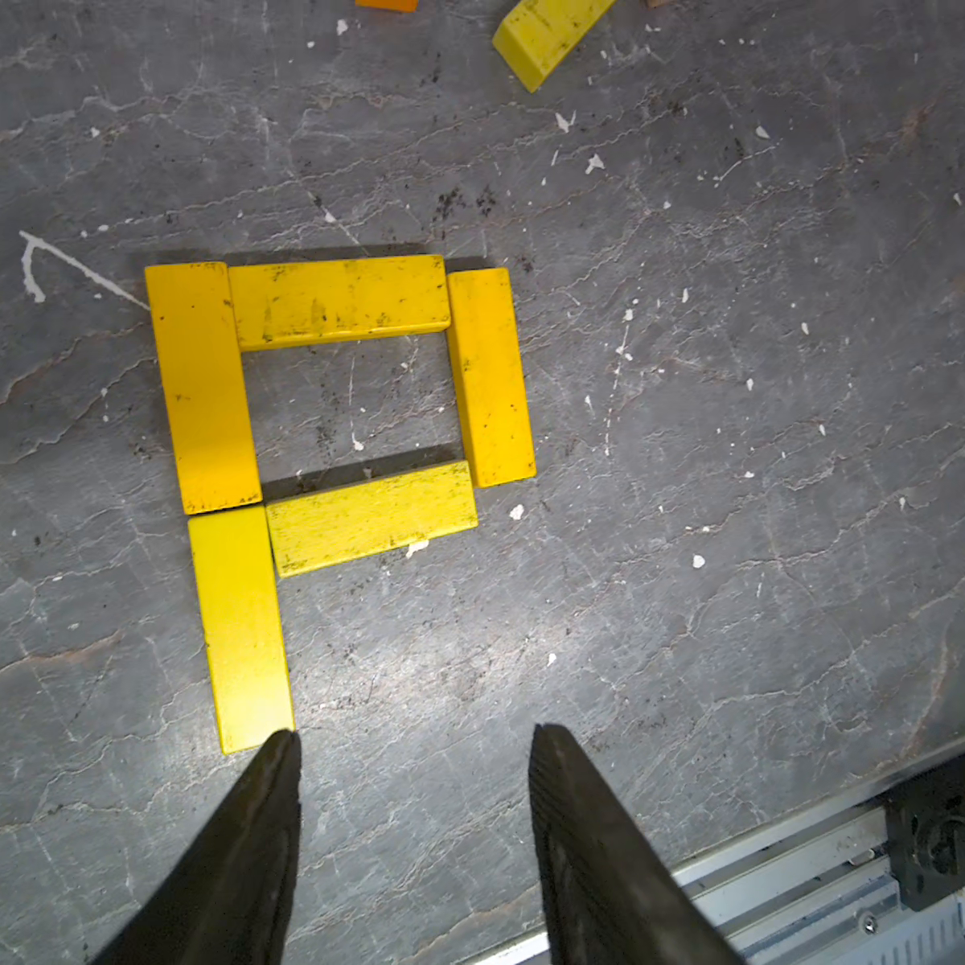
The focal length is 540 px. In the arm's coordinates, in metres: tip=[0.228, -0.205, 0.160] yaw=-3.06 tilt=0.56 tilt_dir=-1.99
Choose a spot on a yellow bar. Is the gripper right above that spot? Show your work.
Yellow bar: pixel (310, 303)
Going straight down, the gripper lands at: (321, 590)
Error right in the image: about -0.006 m
Error up in the image: about 0.114 m
Image right, in the arm's axes = (cos(yaw), sin(yaw)) = (cos(-3.06), sin(-3.06)) = (-0.997, -0.082)
Image up, in the arm's axes = (-sin(yaw), cos(yaw)) = (0.082, -0.997)
Move = error right * image right + error up * image up = -0.006 * (-0.997, -0.082) + 0.114 * (0.082, -0.997) = (0.015, -0.113) m
Goal = tip + move = (0.228, -0.205) + (0.015, -0.113) = (0.243, -0.318) m
Length of the move = sqrt(0.015^2 + (-0.113)^2) = 0.114 m
Lined up (within 0.02 m)? 0.114 >= 0.02, so no
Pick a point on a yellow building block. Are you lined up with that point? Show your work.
Yellow building block: pixel (481, 336)
Going straight down, the gripper lands at: (321, 590)
Error right in the image: about 0.069 m
Error up in the image: about 0.105 m
Image right, in the arm's axes = (cos(yaw), sin(yaw)) = (cos(-3.06), sin(-3.06)) = (-0.997, -0.082)
Image up, in the arm's axes = (-sin(yaw), cos(yaw)) = (0.082, -0.997)
Move = error right * image right + error up * image up = 0.069 * (-0.997, -0.082) + 0.105 * (0.082, -0.997) = (-0.060, -0.110) m
Goal = tip + move = (0.228, -0.205) + (-0.060, -0.110) = (0.168, -0.315) m
Length of the move = sqrt((-0.060)^2 + (-0.110)^2) = 0.125 m
Lined up (within 0.02 m)? 0.125 >= 0.02, so no
